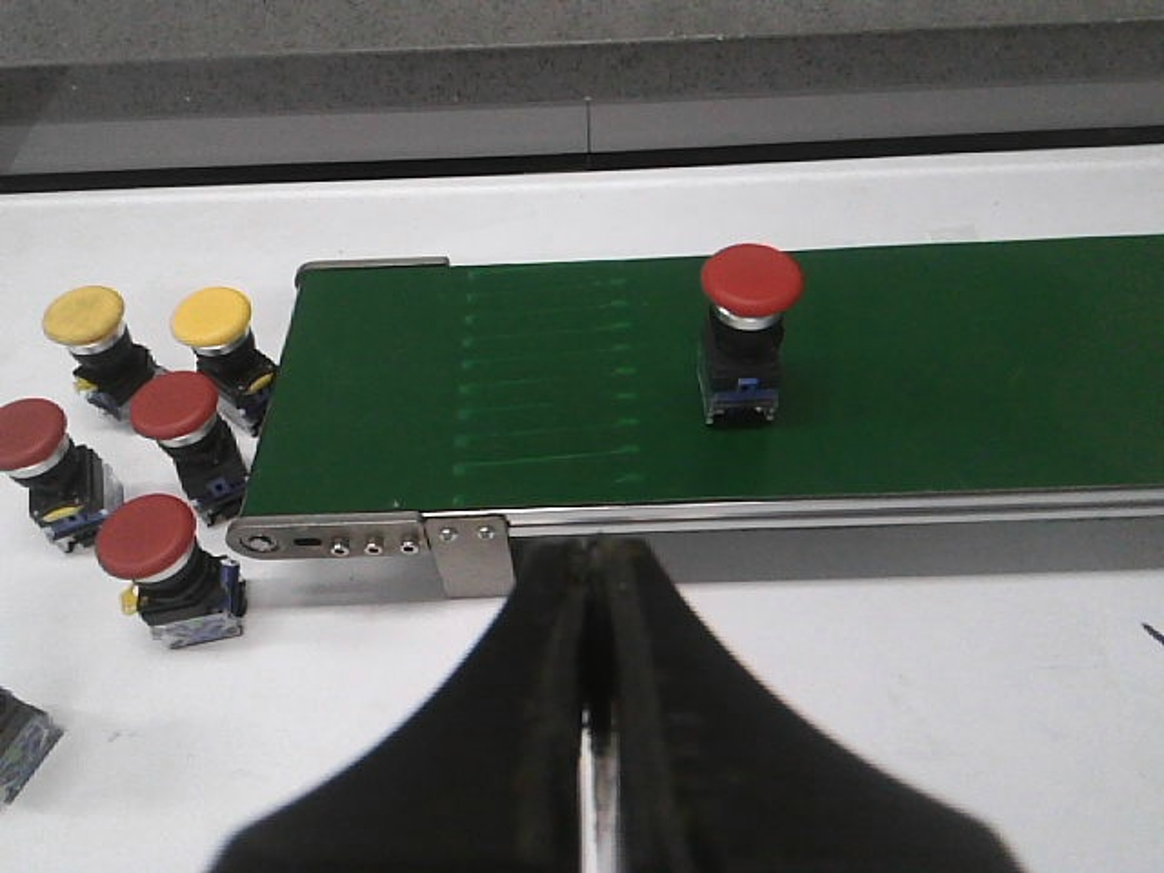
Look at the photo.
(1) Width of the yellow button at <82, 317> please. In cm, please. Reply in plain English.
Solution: The estimated width of the yellow button at <82, 317> is 3.7 centimetres.
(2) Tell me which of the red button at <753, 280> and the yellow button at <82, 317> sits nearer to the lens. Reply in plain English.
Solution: Between the red button at <753, 280> and the yellow button at <82, 317>, the one more in the foreground is the red button.
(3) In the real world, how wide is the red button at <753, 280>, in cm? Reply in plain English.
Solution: The width across the red button at <753, 280> works out to 3.8 centimetres.
